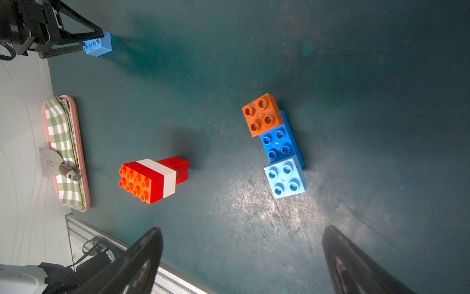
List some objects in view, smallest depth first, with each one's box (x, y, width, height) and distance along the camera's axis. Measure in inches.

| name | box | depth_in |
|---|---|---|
| orange toy brick | [243, 94, 41, 43] | 6.6 |
| orange toy brick | [119, 162, 45, 42] | 8.1 |
| red toy brick | [156, 157, 33, 28] | 10.3 |
| green checkered pencil case | [43, 95, 48, 117] | 17.7 |

